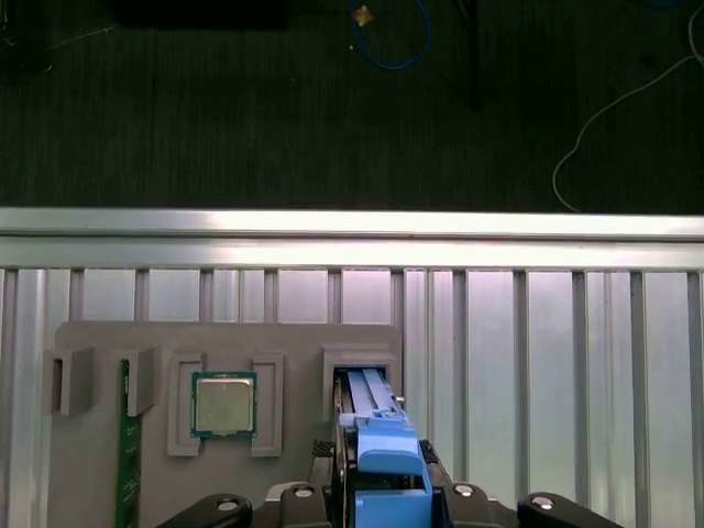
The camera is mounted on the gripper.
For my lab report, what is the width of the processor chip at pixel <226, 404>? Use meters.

0.036

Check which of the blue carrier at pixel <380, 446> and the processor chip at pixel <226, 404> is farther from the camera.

processor chip

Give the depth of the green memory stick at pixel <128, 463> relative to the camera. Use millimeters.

240

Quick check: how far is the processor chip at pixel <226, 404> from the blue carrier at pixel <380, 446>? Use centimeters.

15.4

